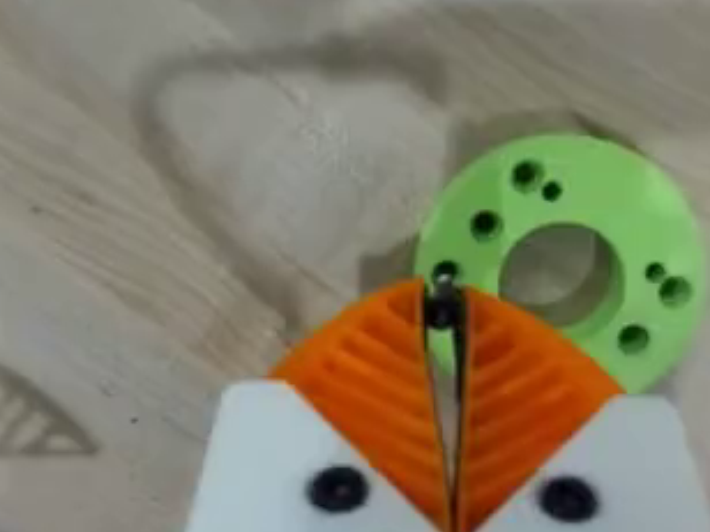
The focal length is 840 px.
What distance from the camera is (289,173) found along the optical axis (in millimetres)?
271

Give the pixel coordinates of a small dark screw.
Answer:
[441, 293]

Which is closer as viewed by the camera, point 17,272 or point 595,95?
point 595,95

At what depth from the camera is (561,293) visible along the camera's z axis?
27.0 centimetres

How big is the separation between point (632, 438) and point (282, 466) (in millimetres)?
64

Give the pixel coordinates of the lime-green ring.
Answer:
(563,275)

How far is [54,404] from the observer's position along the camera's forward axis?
0.964 feet

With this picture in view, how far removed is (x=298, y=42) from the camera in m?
0.261

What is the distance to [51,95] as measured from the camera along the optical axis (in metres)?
0.271

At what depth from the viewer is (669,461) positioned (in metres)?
0.144

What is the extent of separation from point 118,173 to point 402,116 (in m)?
0.092

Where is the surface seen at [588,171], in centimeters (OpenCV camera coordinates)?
(6.9, -2.8, 24.3)

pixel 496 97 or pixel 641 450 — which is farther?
pixel 496 97

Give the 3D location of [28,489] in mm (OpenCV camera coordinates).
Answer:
(-111, 77, 301)

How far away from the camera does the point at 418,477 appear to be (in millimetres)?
148

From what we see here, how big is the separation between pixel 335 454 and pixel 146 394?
0.154 metres

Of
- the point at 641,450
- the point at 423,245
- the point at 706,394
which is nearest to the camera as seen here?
the point at 641,450

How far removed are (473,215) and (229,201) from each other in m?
0.079

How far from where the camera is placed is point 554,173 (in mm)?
244
